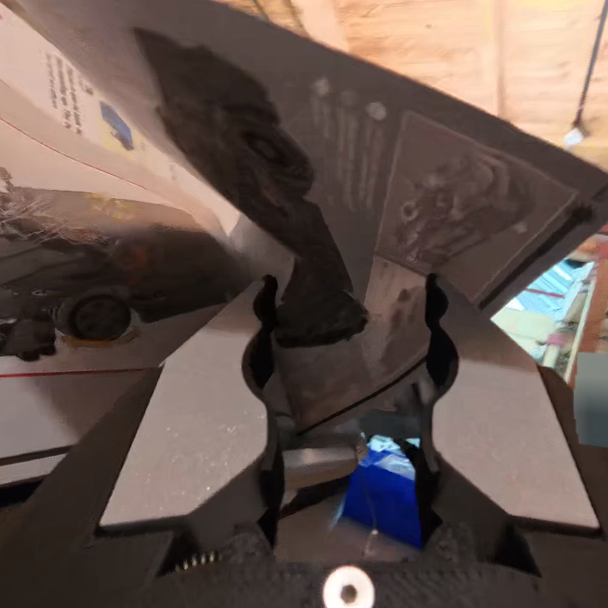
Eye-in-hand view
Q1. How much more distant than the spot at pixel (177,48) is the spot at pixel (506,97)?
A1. 3079 millimetres

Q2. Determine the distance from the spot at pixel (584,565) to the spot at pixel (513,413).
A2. 28 millimetres

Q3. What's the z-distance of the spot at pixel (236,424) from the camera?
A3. 78 millimetres

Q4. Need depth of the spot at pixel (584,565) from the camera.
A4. 50 millimetres

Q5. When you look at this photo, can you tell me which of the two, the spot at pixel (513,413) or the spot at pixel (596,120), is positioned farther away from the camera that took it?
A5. the spot at pixel (596,120)

